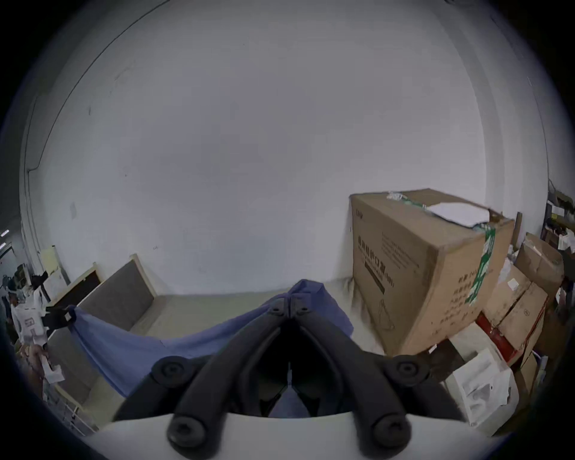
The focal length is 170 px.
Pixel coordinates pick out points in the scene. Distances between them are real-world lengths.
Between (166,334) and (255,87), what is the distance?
4.652 ft

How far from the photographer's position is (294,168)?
805mm

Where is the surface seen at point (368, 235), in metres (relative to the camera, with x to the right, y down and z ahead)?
(0.350, 0.021, 0.686)

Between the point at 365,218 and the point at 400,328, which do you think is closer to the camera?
the point at 400,328

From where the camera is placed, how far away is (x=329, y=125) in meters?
0.73

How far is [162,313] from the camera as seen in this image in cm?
86.5

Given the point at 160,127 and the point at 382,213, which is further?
the point at 160,127

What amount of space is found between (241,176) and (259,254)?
1.440ft

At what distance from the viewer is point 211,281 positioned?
3.363ft

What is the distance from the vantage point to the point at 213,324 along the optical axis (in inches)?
30.50

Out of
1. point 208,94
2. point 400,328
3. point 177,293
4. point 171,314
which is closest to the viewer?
point 400,328

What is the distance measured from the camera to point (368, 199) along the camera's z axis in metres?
0.74

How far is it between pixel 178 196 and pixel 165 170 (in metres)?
0.18

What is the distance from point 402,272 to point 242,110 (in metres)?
0.95

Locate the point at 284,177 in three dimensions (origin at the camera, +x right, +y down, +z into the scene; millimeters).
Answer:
(-14, -263, 819)

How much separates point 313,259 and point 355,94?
955mm

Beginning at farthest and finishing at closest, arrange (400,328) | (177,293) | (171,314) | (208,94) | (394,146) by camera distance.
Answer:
(177,293), (171,314), (394,146), (208,94), (400,328)

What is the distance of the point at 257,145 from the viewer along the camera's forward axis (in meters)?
0.76

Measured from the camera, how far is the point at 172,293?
1.07m

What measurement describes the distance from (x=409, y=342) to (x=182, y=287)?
1.35 meters

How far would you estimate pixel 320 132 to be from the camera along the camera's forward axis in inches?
29.13

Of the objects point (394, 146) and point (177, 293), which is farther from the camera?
point (177, 293)

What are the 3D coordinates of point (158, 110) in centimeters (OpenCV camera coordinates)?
(-75.7, -70.5, 64.2)
